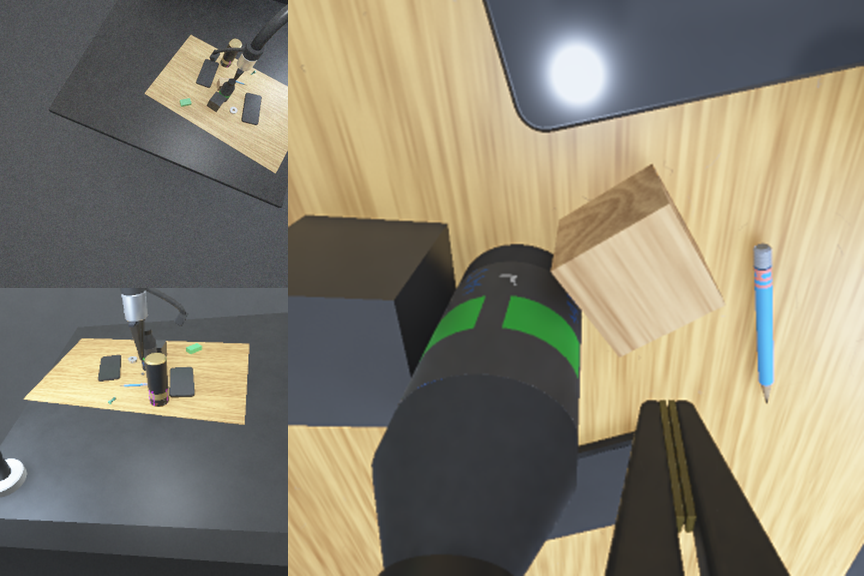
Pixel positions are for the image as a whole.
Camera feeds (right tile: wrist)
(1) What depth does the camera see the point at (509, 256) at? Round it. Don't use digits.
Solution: seven inches
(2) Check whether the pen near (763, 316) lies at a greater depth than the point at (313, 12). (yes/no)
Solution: yes
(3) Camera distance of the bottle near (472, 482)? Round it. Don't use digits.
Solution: four inches
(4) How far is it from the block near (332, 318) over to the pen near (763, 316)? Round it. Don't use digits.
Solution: six inches
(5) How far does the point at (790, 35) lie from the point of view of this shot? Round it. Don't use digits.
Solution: five inches
